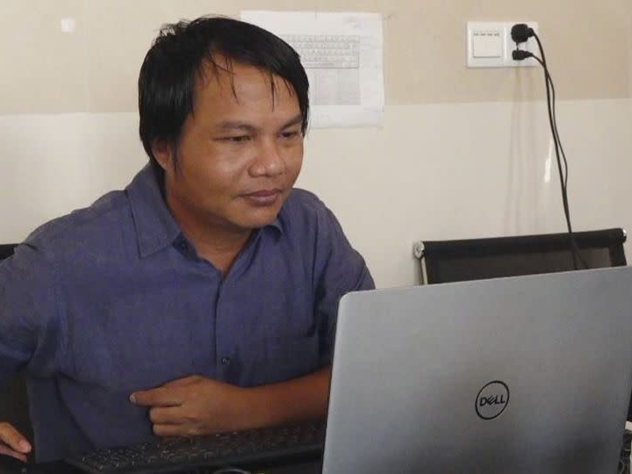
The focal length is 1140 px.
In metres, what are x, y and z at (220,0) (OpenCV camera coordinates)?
(-0.19, -0.46, 2.23)

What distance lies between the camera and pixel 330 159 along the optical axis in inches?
93.5

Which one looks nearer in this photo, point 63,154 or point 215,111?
point 215,111

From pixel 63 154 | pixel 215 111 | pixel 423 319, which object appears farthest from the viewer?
pixel 63 154

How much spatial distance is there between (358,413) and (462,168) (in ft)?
5.03

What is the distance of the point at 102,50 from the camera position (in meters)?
2.11

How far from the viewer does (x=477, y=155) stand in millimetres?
2551

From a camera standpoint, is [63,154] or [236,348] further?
[63,154]

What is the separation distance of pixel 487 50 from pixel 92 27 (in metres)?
0.89

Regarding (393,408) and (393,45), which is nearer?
(393,408)

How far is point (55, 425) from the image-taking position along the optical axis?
1.76 metres

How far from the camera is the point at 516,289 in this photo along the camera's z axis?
3.64ft

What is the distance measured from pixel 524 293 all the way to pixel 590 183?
5.36ft

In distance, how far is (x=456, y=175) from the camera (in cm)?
253

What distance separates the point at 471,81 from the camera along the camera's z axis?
8.26ft

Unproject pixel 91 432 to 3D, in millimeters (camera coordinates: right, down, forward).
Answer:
(-341, 297, 1720)

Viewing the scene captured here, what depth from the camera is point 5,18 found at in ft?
6.61

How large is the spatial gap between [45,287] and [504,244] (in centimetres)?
113

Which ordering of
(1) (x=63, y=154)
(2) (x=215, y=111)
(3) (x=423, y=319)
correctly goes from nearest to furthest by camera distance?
1. (3) (x=423, y=319)
2. (2) (x=215, y=111)
3. (1) (x=63, y=154)

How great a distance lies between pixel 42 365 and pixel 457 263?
1.03 metres

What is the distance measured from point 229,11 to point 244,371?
80cm

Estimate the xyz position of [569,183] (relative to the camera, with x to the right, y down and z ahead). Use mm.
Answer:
(589, -124, 2659)

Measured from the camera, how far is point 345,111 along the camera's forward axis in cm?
238
